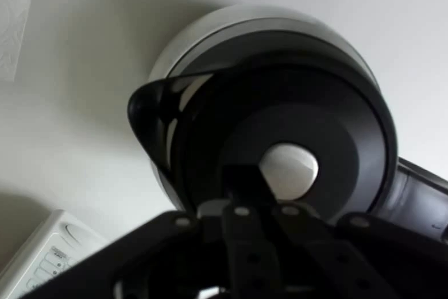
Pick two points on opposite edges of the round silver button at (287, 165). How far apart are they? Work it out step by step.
Physical size ≈ 2.6 cm
Opposite edges: (276, 145), (304, 194)
Size in pixels = sqrt((304 - 276)^2 + (194 - 145)^2) = 56 px
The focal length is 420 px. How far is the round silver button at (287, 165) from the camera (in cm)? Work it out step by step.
Distance = focal length * physical size / size in pixels = 420 * 2.6 / 56 = 19.5 cm
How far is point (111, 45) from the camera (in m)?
0.40
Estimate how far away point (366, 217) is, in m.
0.12
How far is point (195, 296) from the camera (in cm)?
12.6
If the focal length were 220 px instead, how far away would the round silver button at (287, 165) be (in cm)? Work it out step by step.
Distance = focal length * physical size / size in pixels = 220 * 2.6 / 56 = 10.2 cm
